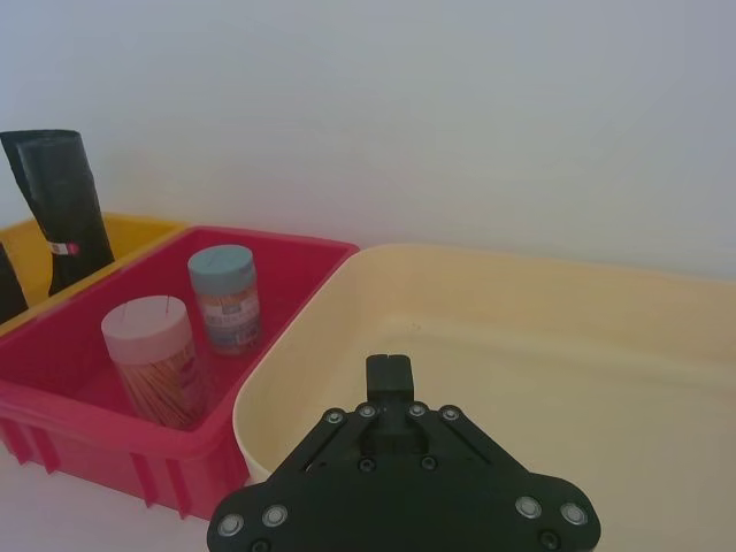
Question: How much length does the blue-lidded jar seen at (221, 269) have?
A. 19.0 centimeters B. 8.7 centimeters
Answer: B. 8.7 centimeters

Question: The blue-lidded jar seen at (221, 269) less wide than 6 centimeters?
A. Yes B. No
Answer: A. Yes

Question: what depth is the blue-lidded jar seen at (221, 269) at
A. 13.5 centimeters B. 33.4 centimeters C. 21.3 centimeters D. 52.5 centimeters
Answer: B. 33.4 centimeters

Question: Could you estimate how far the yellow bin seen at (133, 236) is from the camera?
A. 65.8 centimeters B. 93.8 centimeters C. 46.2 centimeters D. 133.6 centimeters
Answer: C. 46.2 centimeters

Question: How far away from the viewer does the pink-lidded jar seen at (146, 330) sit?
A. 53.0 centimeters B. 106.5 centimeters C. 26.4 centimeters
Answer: C. 26.4 centimeters

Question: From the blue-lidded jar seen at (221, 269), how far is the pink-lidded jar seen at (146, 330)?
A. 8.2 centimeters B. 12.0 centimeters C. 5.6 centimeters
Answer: A. 8.2 centimeters

